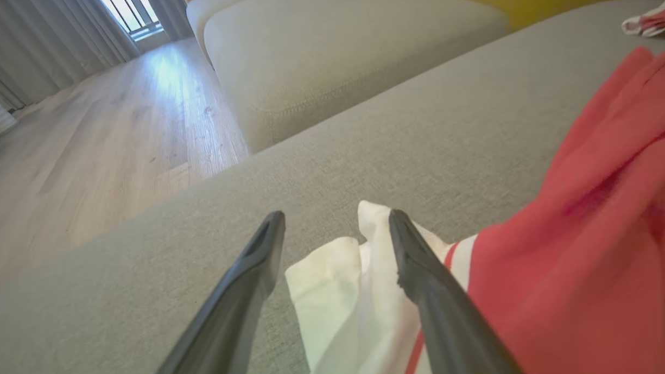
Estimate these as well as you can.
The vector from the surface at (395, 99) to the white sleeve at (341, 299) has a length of 225 millimetres.
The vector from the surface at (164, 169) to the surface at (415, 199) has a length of 1148 millimetres.
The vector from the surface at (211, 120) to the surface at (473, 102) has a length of 1265 millimetres.
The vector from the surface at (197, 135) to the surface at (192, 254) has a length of 1155 millimetres.
